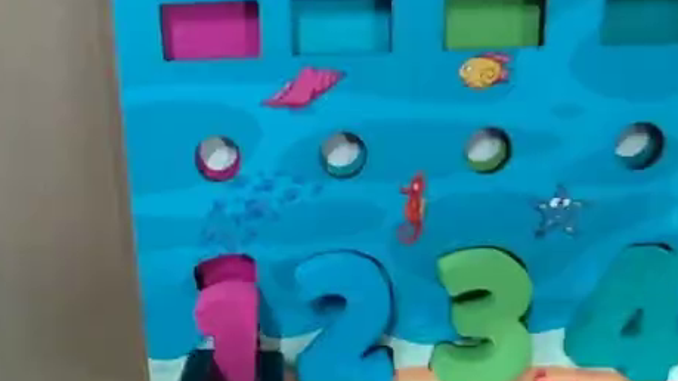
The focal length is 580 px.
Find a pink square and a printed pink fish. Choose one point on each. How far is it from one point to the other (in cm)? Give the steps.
Pink square: pixel (198, 31), depth ≈ 14.9 cm
Printed pink fish: pixel (310, 83), depth ≈ 14.9 cm
Difference across the image ≈ 3.2 cm
Depth difference = 14.9 - 14.9 = 0.0 cm
Straight-line distance = √(difference across the image² + depth difference²) = √(3.2² + 0.0²) = 3.2 cm
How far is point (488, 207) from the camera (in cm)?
15.5
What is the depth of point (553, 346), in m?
0.164
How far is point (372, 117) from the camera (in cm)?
15.1
